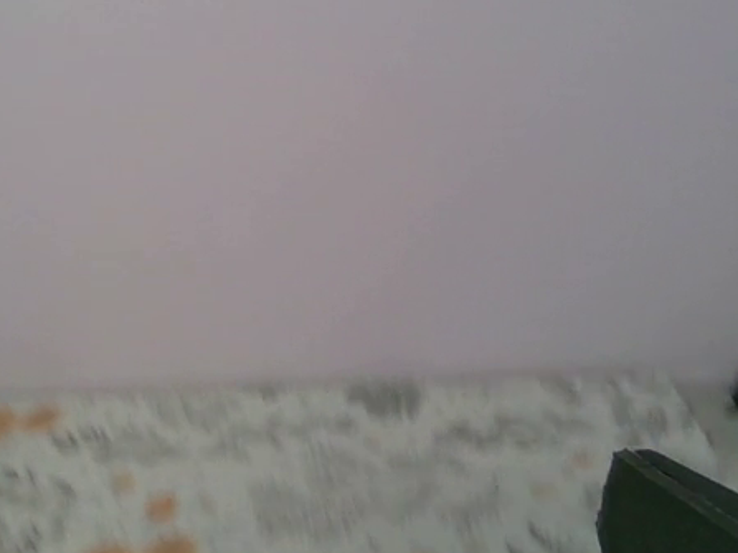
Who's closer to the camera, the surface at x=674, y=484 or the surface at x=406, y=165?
The surface at x=674, y=484

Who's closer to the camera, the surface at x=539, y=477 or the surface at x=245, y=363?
The surface at x=539, y=477

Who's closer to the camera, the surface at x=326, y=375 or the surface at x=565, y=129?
The surface at x=565, y=129

